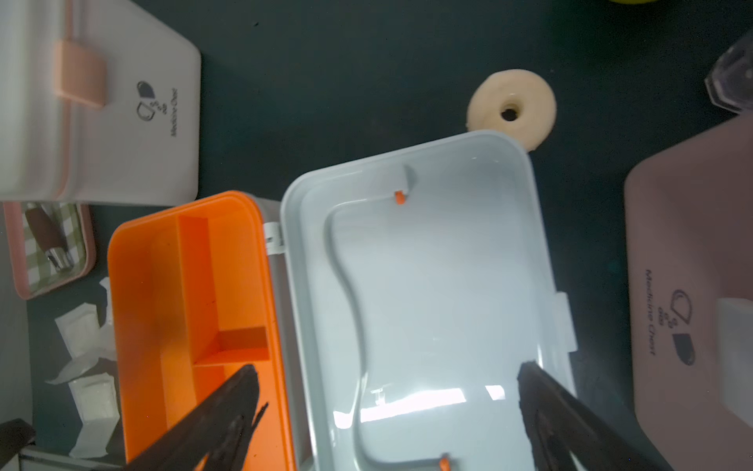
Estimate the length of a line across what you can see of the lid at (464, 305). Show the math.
True span ≈ 16.2 cm
Opposite edges: (297, 329), (558, 293)
Span in pixels = √((558 - 297)² + (329 - 293)²) = 263 px
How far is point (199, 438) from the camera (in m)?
0.07
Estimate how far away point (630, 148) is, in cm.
21.9
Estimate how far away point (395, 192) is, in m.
0.18
